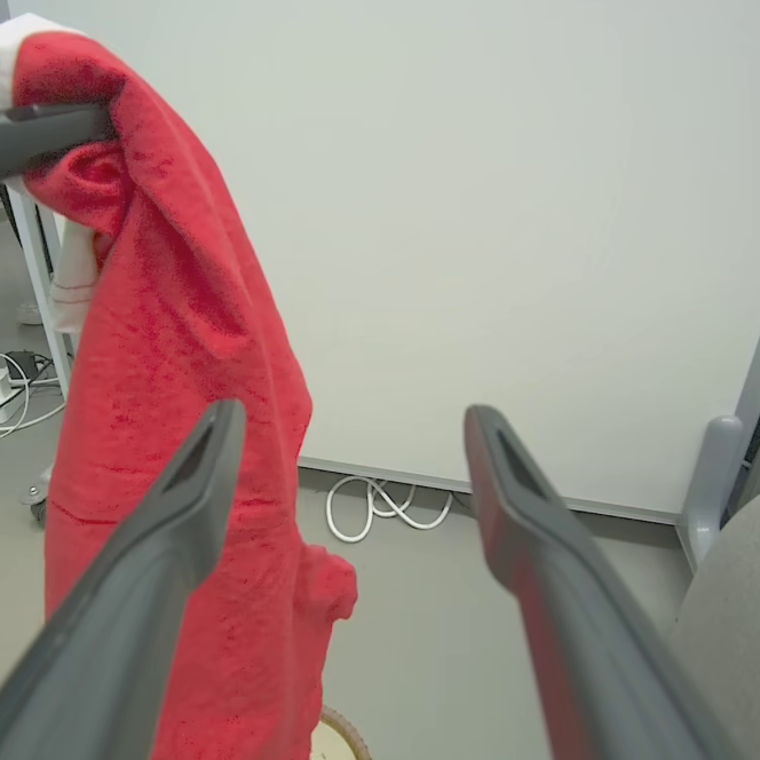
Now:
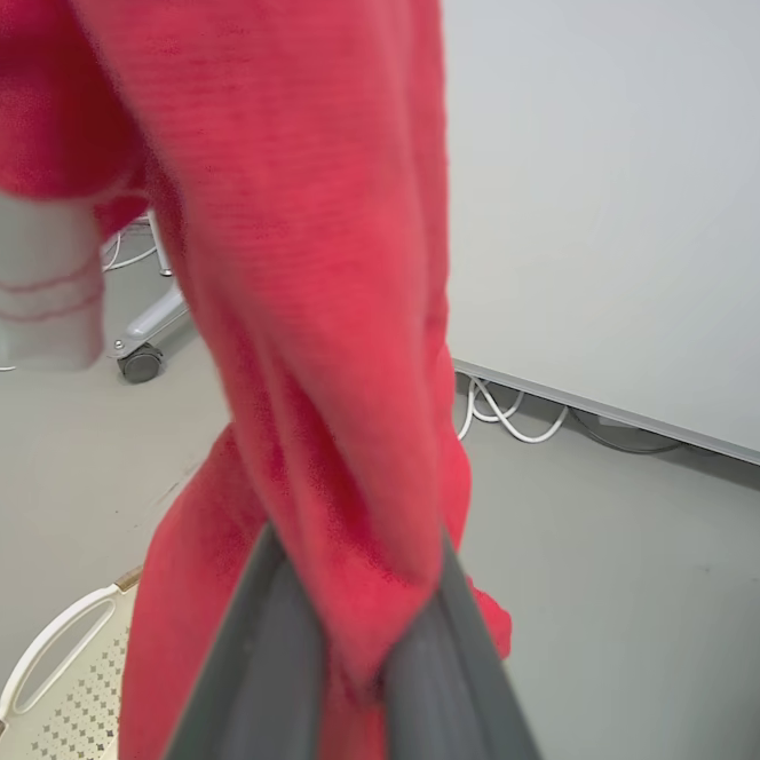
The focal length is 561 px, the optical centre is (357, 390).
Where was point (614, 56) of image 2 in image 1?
[425, 220]
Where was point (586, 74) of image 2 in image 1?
[409, 234]
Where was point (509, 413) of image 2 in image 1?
[405, 507]
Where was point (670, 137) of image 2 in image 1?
[474, 271]
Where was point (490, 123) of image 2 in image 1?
[347, 272]
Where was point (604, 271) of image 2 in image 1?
[452, 373]
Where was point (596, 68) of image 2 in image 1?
[415, 229]
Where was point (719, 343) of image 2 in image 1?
[548, 417]
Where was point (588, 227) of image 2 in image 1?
[433, 341]
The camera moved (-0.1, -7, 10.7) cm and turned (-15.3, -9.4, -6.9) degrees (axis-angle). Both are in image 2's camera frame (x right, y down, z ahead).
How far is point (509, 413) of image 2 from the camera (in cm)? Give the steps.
Same point in image 1: (405, 507)
Lens distortion: small
With the camera's turn undone = (405, 507) rotated by (15.3, 9.4, 6.9) degrees = (493, 367)
Disparity in y = 367 - 413 = -46 px
Pixels from centre = 367 - 390 = -23 px
Depth = (focal length * move down - pixels from centre * move ahead) / disparity = (561 * (-7) - (-23) * 10.7) / (-46) = (-3927 - (-246.1)) / (-46) = -3680.9 / (-46) = 80.0 cm
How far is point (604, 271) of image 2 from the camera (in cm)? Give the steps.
Same point in image 1: (452, 373)
Lens distortion: small
With the camera's turn undone = (452, 373) rotated by (15.3, 9.4, 6.9) degrees = (568, 233)
Disparity in y = 233 - 271 = -38 px
Pixels from centre = 233 - 390 = -157 px
Depth = (focal length * move down - pixels from centre * move ahead) / disparity = (561 * (-7) - (-157) * 10.7) / (-38) = (-3927 - (-1679.9)) / (-38) = -2247.1 / (-38) = 59.1 cm
